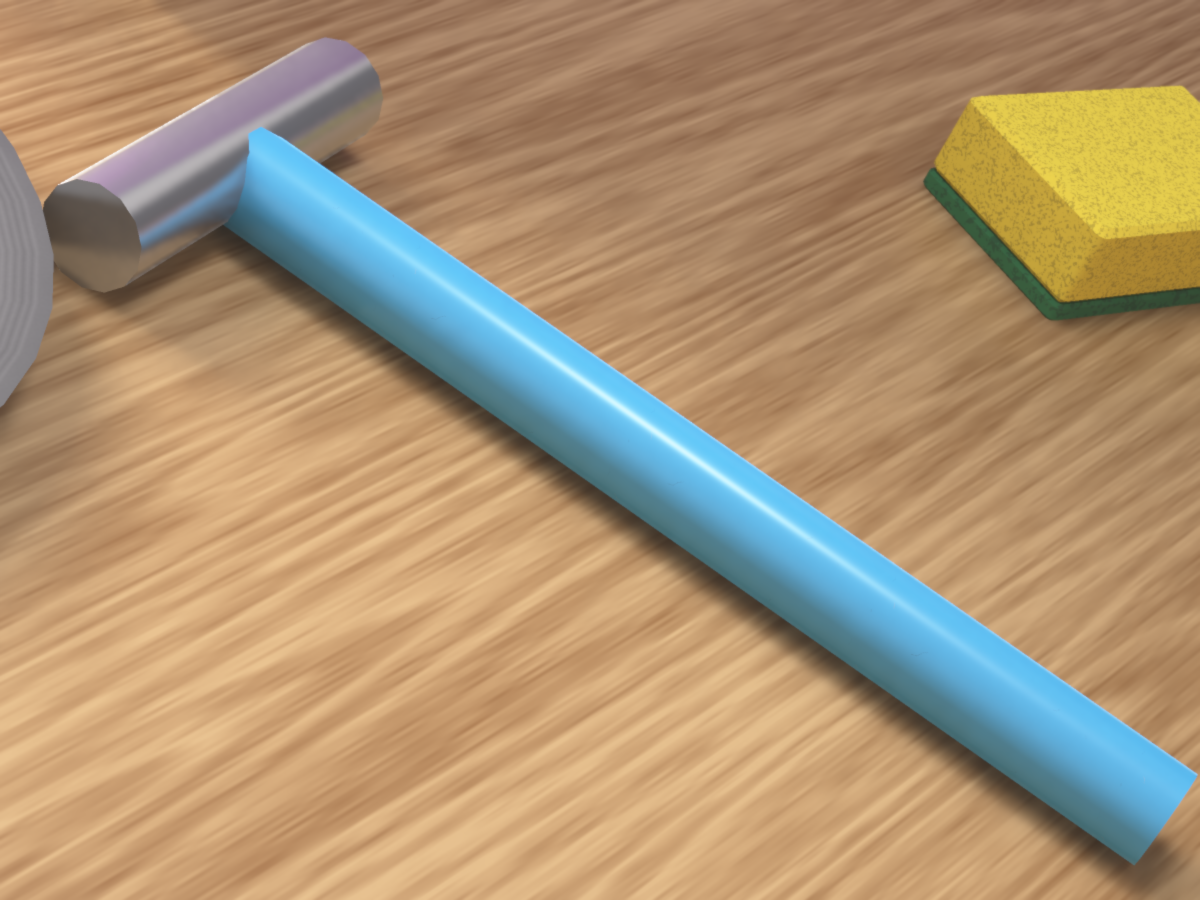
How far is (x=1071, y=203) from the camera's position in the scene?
0.922 m

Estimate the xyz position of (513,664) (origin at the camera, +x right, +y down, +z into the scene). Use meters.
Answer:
(-0.019, 0.046, 0.725)

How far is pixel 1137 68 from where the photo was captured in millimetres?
1080

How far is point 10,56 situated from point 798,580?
0.769 ft

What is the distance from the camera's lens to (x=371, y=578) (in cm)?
72.8

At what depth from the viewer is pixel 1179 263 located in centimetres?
95.0

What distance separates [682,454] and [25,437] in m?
0.150

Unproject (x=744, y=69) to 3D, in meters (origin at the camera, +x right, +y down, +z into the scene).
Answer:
(0.042, -0.109, 0.971)

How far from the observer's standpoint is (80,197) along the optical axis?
0.754 meters

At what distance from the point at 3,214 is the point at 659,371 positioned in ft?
0.570

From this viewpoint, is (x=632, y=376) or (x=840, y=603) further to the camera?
(x=632, y=376)

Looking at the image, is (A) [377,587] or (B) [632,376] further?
(B) [632,376]

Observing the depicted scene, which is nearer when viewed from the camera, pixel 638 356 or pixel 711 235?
pixel 638 356

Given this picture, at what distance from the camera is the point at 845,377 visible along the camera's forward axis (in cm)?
86.8

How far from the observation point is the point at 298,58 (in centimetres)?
82.7

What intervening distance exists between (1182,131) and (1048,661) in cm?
23.2

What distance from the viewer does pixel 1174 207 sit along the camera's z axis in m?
0.942
